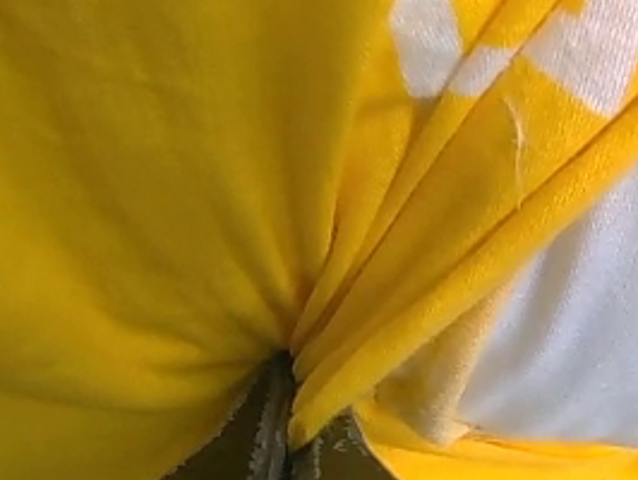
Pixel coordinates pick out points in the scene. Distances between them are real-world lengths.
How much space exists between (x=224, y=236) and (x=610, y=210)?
0.046m

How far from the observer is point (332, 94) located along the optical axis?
0.334 feet

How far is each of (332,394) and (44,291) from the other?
1.53 inches

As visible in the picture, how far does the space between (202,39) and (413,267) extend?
3.5cm

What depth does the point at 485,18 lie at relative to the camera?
9.6cm

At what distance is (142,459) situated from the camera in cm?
14.4

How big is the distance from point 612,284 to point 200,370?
5.8 centimetres

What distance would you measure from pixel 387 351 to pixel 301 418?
1.4 cm

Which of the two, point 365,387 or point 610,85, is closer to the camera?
point 610,85

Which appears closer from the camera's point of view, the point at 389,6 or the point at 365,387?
the point at 389,6

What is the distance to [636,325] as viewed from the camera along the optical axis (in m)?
0.115

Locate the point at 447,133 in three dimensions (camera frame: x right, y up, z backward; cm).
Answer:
(1.4, 1.2, -10.3)

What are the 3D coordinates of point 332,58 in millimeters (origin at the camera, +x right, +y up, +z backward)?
(1, 19, -99)

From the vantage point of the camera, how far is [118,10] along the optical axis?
101mm

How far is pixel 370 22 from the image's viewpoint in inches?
3.77

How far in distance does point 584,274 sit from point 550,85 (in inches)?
1.02

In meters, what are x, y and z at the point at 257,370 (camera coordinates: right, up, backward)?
(-0.009, -0.019, -0.135)

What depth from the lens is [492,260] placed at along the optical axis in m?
0.104

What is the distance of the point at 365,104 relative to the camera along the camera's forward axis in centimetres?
10.2

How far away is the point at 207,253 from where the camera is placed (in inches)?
4.68
